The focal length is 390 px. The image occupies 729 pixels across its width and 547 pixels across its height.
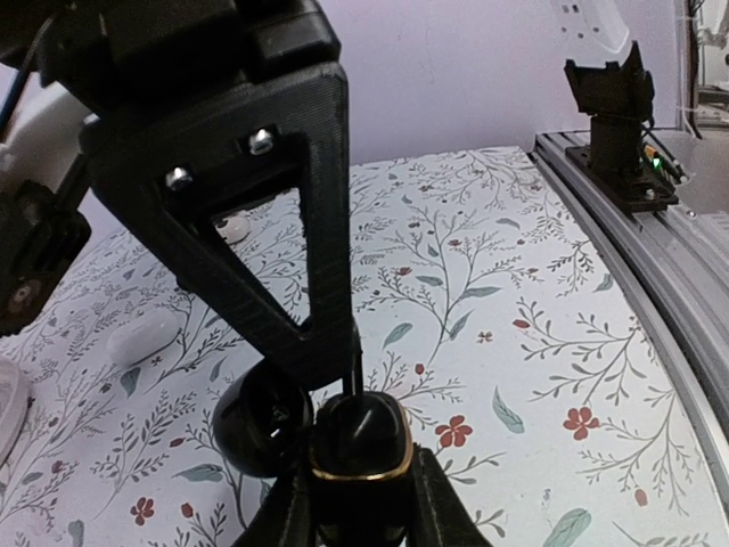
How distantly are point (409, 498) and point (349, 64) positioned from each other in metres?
0.608

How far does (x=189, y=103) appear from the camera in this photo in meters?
0.080

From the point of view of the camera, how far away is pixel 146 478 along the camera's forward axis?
0.574ft

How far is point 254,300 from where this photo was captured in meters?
0.095

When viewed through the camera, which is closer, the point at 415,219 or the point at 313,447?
the point at 313,447

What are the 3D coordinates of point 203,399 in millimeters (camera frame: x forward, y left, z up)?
(225, 101, -84)

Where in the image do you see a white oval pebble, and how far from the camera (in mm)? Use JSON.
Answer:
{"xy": [142, 337], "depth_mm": 268}

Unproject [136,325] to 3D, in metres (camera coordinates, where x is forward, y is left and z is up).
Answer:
(0.273, 0.179, -0.046)

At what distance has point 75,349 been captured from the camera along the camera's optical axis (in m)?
0.305

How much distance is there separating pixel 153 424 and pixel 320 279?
193mm

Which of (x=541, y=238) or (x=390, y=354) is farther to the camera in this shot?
(x=541, y=238)

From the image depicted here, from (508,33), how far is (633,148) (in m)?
0.293

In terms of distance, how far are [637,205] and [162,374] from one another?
431 millimetres

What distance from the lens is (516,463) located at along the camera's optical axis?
0.490ft

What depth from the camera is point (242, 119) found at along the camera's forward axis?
8.3 cm

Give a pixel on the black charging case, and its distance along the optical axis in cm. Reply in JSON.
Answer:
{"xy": [360, 438], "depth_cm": 7.3}

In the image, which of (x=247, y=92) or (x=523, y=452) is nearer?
(x=247, y=92)

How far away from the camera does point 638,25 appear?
1.404 ft

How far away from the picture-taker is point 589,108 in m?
0.343
